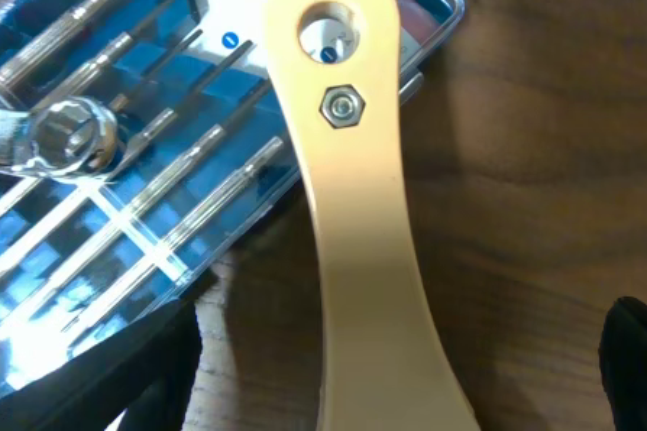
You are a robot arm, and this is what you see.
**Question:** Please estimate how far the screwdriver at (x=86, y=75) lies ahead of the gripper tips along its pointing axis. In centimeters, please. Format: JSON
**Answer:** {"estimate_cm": 3.0}

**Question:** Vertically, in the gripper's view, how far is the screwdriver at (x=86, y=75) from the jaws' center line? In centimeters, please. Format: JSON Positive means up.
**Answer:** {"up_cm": 4.7}

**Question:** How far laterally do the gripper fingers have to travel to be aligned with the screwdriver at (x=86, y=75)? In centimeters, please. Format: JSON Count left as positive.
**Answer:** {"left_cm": 6.5}

